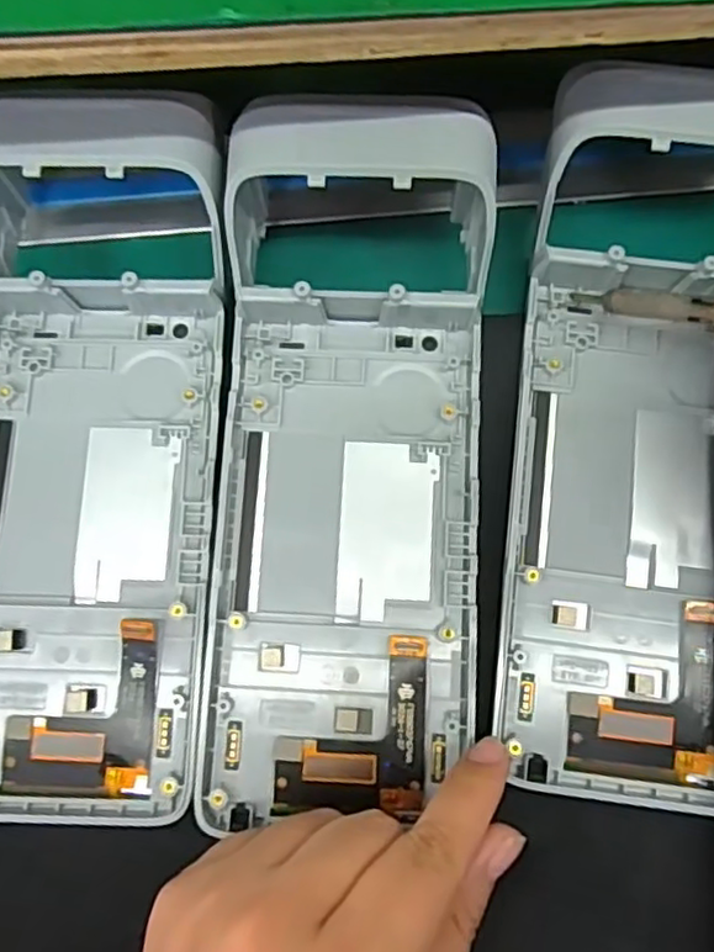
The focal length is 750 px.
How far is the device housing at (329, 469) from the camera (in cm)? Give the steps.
Edge pixels: (362, 101), (333, 809)
Physical size ~ 20.7 cm
Size in pixels = sqrt((362 - 333)**2 + (809 - 101)**2) = 709 px
Distance from the camera = focal length * physical size / size in pixels = 750 * 20.7 / 709 = 21.9 cm
